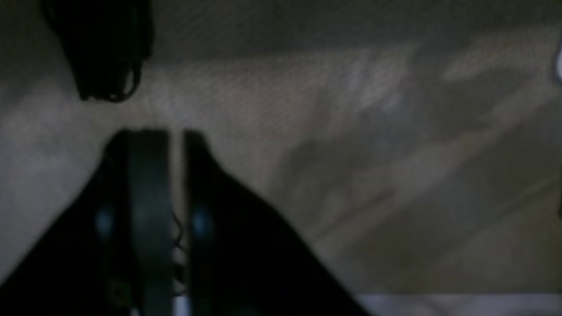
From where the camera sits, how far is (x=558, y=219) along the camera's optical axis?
0.957 meters

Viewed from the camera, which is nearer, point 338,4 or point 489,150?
point 338,4

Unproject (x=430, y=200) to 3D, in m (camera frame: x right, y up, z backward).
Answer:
(0.241, -0.074, -0.896)

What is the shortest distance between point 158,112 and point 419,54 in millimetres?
355

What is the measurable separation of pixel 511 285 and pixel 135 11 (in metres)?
0.912

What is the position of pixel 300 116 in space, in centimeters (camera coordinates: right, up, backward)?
(2.4, 5.8, -74.7)

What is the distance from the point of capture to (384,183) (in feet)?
2.803

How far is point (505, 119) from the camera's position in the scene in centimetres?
79.4

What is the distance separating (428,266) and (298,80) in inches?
20.26

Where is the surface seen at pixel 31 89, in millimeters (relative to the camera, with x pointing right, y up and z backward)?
(-354, 100, -659)

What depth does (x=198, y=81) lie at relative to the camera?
685 millimetres

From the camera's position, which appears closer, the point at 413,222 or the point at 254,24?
the point at 254,24

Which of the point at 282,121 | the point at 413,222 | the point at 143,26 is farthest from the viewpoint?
the point at 413,222

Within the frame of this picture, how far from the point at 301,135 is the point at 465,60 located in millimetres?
229

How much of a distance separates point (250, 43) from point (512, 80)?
35.5cm

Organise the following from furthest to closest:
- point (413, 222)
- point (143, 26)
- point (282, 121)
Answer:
point (413, 222)
point (282, 121)
point (143, 26)

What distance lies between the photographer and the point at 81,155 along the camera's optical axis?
2.446 ft

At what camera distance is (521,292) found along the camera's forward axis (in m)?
1.103

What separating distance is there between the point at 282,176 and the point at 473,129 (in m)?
0.280

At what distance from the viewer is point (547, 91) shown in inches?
30.21

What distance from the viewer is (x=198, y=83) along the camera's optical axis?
0.687 metres

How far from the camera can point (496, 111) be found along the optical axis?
2.564ft

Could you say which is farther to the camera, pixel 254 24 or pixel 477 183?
pixel 477 183
